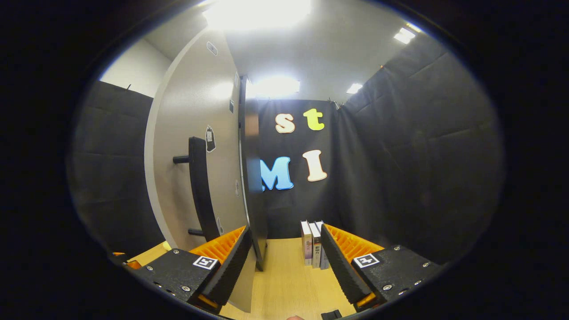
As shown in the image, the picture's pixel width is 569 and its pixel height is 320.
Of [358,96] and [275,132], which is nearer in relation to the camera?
[358,96]

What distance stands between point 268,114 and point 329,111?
25.56 inches

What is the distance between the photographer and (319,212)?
43.37 inches

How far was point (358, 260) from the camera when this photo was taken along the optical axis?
0.205 feet

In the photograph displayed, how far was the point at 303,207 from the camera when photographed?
110.9 cm

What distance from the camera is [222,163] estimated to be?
1.027ft

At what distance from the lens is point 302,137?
1269 mm

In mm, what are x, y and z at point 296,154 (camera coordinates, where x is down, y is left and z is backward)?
(-91, -98, -1221)

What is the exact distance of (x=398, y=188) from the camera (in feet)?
2.018

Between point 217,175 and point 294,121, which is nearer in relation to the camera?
point 217,175

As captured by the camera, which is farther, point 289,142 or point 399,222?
point 289,142

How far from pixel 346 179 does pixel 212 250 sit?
1.160 meters

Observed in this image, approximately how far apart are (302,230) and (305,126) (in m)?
1.062

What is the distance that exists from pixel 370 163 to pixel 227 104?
0.967 metres

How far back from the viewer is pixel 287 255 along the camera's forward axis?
60.9 centimetres

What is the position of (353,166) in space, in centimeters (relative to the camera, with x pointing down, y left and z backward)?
(3.0, -57.7, -110.8)

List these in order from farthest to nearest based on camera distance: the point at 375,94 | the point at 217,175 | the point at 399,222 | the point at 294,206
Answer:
the point at 294,206 → the point at 375,94 → the point at 399,222 → the point at 217,175

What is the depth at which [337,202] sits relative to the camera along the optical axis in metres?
1.130

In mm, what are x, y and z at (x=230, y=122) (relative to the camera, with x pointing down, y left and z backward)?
(-135, 157, -374)

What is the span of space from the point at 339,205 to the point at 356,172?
35.4 centimetres

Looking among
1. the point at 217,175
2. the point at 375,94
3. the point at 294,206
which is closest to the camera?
the point at 217,175

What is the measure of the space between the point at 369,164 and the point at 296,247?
2.619 feet

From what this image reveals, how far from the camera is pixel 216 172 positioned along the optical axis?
27.7cm
